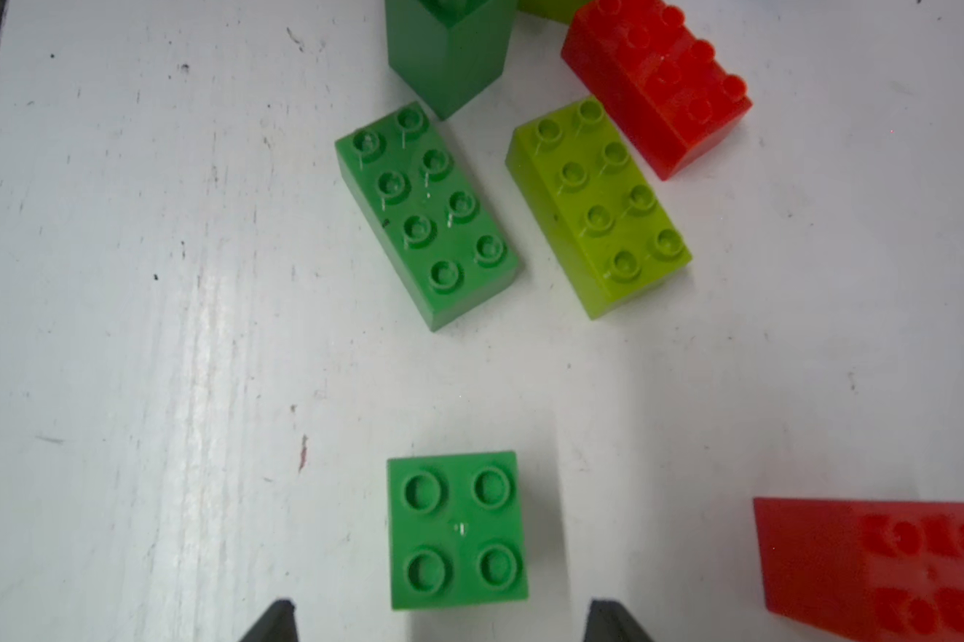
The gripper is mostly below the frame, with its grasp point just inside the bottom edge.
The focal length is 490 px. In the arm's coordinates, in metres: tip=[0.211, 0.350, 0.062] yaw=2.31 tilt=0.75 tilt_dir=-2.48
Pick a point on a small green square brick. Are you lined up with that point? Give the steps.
Small green square brick: pixel (457, 530)
Where the gripper would land if lowered straight down: (435, 613)
Offset right in the picture ~ 0.006 m
Offset up in the picture ~ 0.017 m
Picture right, in the arm's axes = (cos(yaw), sin(yaw)) = (cos(2.31), sin(2.31)) = (-0.674, 0.739)
Picture up, in the arm's axes = (-sin(yaw), cos(yaw)) = (-0.739, -0.674)
Move = offset right * picture right + offset up * picture up = 0.006 * (-0.674, 0.739) + 0.017 * (-0.739, -0.674) = (-0.017, -0.007) m
Target = tip + move = (0.211, 0.350) + (-0.017, -0.007) = (0.194, 0.343) m
Length of the move = sqrt((-0.017)**2 + (-0.007)**2) = 0.018 m
Lined up (within 0.02 m)? 0.018 < 0.02, so yes
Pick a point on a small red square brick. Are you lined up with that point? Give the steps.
Small red square brick: pixel (879, 571)
Where the gripper would land if lowered straight down: (435, 613)
Offset right in the picture ~ 0.110 m
Offset up in the picture ~ 0.008 m
Picture right, in the arm's axes = (cos(yaw), sin(yaw)) = (cos(2.31), sin(2.31)) = (-0.674, 0.739)
Picture up, in the arm's axes = (-sin(yaw), cos(yaw)) = (-0.739, -0.674)
Move = offset right * picture right + offset up * picture up = 0.110 * (-0.674, 0.739) + 0.008 * (-0.739, -0.674) = (-0.080, 0.076) m
Target = tip + move = (0.211, 0.350) + (-0.080, 0.076) = (0.131, 0.426) m
Length of the move = sqrt((-0.080)**2 + 0.076**2) = 0.110 m
Lined up (within 0.02 m)? 0.110 >= 0.02, so no
